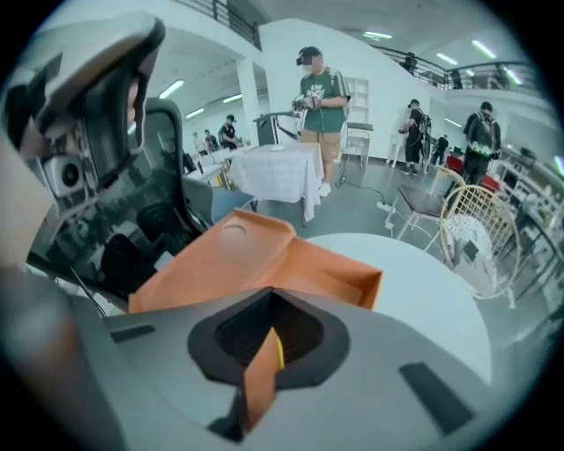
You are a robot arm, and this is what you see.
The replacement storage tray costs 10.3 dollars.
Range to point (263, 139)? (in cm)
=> 213.9
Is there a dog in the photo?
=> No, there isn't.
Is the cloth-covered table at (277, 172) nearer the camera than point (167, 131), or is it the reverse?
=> point (167, 131)
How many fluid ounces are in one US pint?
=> There are 16 US fluid ounces in one US pint.
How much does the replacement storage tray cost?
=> It costs 10.3 dollars.
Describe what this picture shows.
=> A fisheye view of a large bright indoor space shows an open orange box on a round pale table, with a man in a cap and green shirt by a cloth-covered table and other people in the background.
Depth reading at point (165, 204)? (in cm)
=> 35.9
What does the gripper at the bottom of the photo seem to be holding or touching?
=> Apparently a thin orange-brown piece
